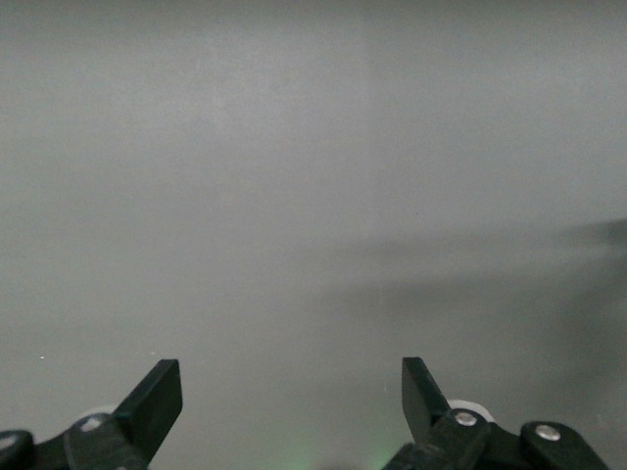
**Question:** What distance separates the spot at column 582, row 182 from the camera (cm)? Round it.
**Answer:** 55 cm

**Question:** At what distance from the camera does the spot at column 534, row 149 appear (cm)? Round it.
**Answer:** 54 cm

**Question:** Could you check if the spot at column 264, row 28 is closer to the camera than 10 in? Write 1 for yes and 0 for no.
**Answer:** 0

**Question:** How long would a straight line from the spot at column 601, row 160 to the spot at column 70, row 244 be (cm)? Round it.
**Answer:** 80 cm

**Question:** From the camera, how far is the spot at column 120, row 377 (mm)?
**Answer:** 632 mm

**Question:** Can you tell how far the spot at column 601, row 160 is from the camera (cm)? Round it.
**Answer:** 54 cm

